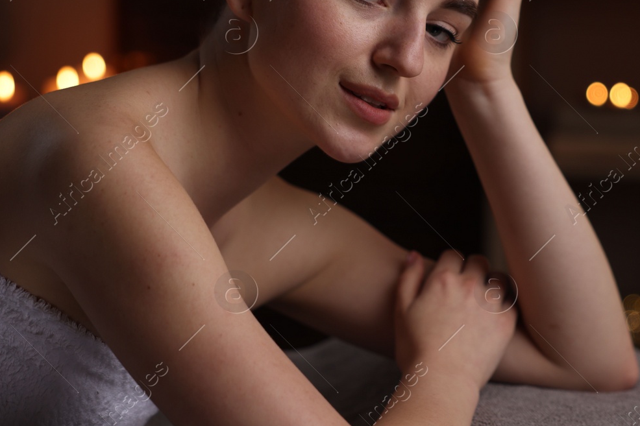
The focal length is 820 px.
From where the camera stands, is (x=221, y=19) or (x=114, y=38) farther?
(x=114, y=38)

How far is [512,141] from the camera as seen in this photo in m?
1.00

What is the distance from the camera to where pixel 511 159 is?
3.30 feet

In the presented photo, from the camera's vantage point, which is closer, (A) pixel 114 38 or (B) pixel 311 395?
(B) pixel 311 395

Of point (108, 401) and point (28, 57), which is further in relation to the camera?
point (28, 57)

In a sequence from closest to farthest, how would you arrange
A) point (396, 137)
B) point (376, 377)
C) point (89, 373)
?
point (89, 373) → point (376, 377) → point (396, 137)

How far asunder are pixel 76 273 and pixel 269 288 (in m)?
0.43

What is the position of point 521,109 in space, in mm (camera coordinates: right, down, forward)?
(256, -131, 1017)

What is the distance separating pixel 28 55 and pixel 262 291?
6.70 ft

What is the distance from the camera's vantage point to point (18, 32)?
2.81 metres

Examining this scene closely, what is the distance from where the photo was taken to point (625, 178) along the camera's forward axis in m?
2.37

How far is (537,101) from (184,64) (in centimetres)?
191

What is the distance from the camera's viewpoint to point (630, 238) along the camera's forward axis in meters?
2.66

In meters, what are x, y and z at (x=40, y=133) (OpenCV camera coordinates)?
(-0.25, -0.07, 0.75)

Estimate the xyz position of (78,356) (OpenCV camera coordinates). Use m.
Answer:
(-0.24, 0.14, 0.85)

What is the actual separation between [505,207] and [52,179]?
1.83ft

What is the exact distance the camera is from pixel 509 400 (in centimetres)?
94

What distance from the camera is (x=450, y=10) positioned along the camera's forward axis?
0.84 m

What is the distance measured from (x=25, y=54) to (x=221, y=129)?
2.14m

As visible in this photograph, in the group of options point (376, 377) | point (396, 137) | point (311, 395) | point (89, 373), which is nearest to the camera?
point (311, 395)

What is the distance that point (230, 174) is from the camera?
952 millimetres

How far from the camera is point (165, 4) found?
272cm

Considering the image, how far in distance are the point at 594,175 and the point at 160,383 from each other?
1.93m
